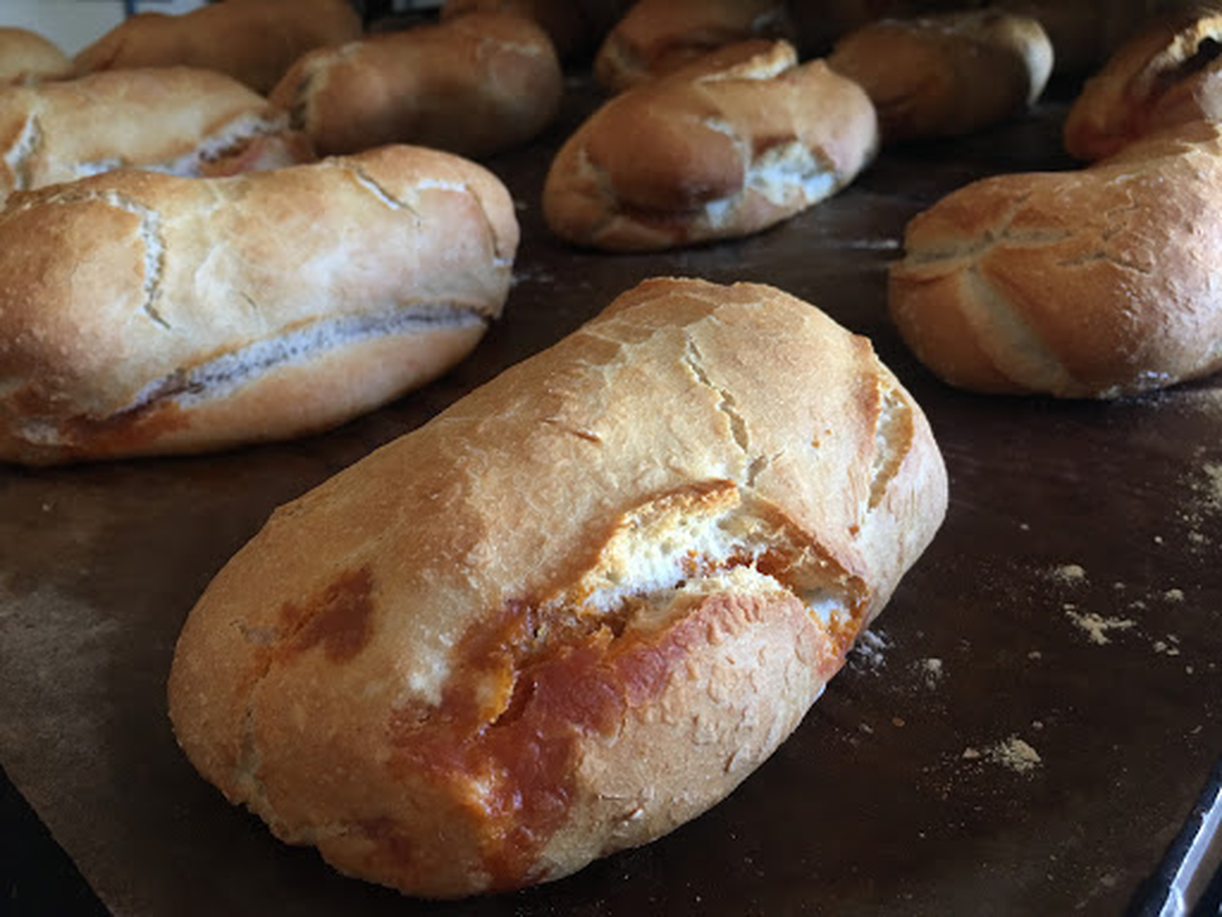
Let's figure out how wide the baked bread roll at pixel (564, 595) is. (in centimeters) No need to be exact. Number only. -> 7
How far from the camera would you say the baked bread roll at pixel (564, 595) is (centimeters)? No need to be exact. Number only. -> 26
